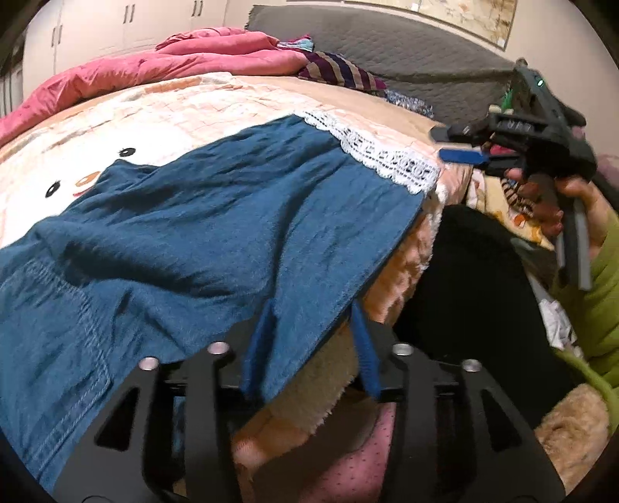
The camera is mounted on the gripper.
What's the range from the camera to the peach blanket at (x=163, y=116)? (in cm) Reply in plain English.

Seen from the camera, the peach blanket at (x=163, y=116) lies at a depth of 31 cm.

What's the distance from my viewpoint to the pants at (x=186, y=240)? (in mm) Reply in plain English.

Looking through the camera, the pants at (x=186, y=240) is about 127 mm away.

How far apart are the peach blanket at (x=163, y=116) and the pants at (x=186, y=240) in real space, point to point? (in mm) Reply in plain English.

The distance from the peach blanket at (x=163, y=116) to the pants at (x=186, y=240) is 337 mm.

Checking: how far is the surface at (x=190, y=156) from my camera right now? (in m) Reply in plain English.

From the lens, the surface at (x=190, y=156) is about 0.16 m away.

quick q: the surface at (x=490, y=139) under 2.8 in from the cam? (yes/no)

No

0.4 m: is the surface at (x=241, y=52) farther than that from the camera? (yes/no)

Yes

